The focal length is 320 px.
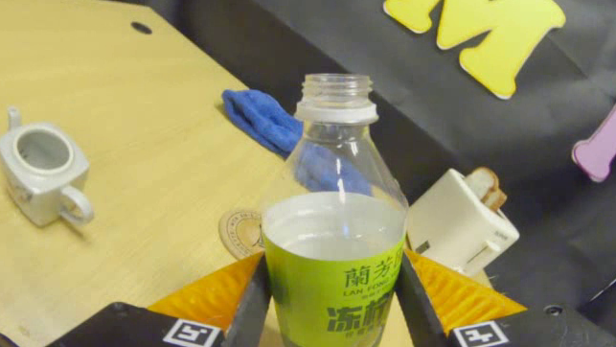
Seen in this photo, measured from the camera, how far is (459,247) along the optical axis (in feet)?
1.435

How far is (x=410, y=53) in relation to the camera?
585mm

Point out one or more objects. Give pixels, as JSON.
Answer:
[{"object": "lidless teapot", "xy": [42, 173]}, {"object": "water bottle", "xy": [333, 226]}]

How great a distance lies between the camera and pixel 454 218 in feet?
1.517

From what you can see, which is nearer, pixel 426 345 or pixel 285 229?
pixel 426 345

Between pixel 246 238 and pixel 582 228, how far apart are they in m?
0.781

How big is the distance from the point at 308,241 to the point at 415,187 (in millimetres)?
616

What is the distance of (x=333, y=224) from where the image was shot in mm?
112

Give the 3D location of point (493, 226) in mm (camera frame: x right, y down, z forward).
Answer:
(280, 107, 407)

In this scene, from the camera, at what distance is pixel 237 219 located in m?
0.329

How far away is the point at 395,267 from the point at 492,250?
40.6cm

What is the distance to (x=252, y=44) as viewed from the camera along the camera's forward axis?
68.1 centimetres

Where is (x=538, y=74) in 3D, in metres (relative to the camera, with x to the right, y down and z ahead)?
(0.509, -0.225, 0.502)

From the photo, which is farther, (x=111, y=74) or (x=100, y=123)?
(x=111, y=74)

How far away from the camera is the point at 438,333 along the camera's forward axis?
0.079 meters

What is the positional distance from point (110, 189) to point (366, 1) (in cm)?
64.9

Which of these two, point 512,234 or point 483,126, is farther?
point 483,126

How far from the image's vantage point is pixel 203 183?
0.356 metres
